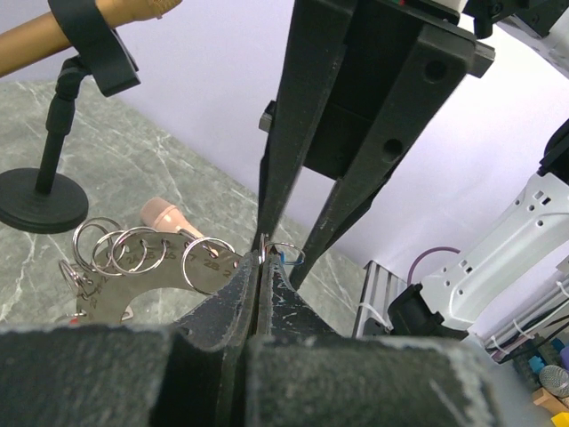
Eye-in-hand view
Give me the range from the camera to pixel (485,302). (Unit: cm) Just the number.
43.5

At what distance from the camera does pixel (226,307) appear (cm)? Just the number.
9.0

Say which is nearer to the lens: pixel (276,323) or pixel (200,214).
pixel (276,323)

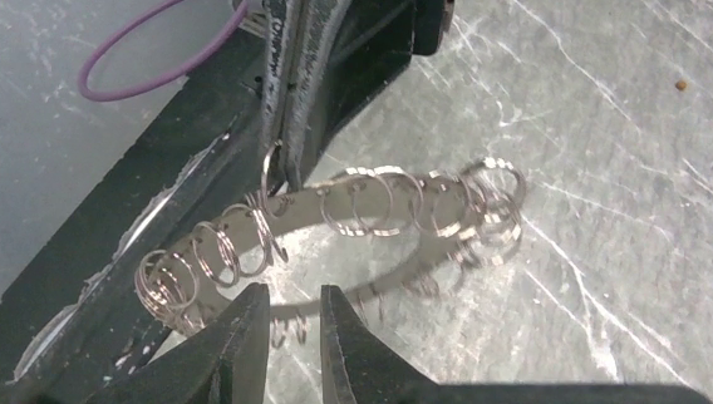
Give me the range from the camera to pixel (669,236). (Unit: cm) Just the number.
42.1

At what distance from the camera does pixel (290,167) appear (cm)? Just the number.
15.5

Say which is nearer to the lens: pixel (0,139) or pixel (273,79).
pixel (273,79)

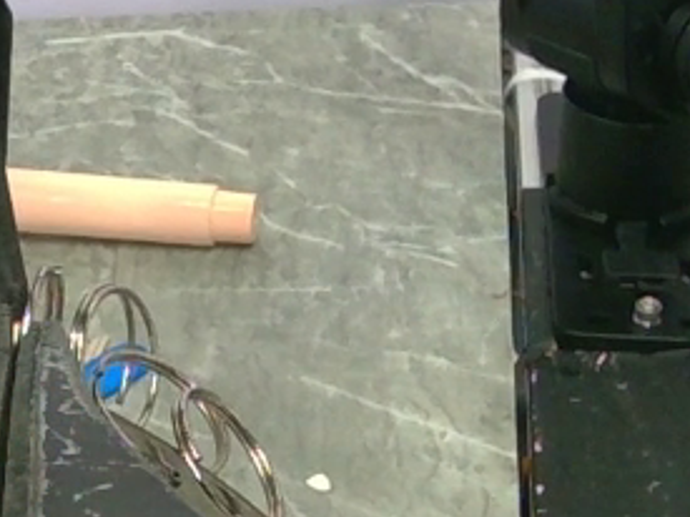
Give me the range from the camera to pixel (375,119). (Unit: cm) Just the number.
65.2

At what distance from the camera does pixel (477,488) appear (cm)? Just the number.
43.6

